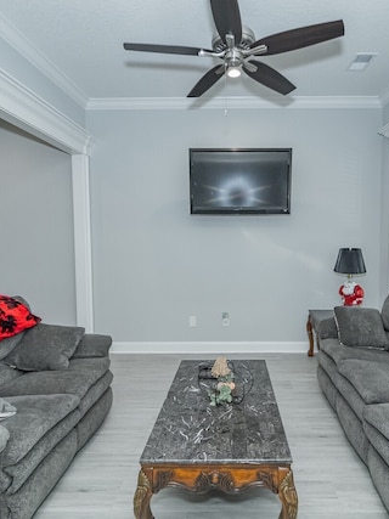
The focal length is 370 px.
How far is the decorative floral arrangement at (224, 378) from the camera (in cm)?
225.4
